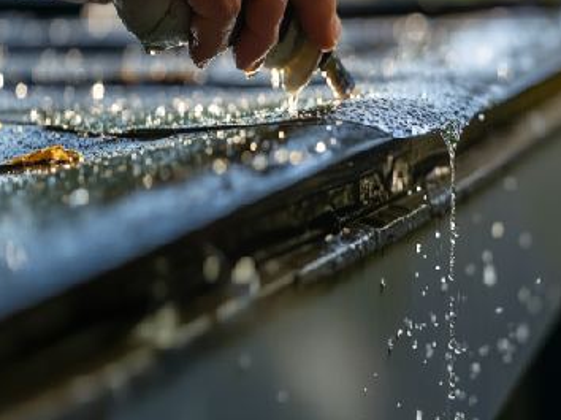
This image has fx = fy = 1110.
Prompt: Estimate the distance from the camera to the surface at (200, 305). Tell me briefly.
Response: 12.8 inches.

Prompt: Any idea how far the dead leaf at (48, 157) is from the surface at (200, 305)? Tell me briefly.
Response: They're about 5.7 inches apart.

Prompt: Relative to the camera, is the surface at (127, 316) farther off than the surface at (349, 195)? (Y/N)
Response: N

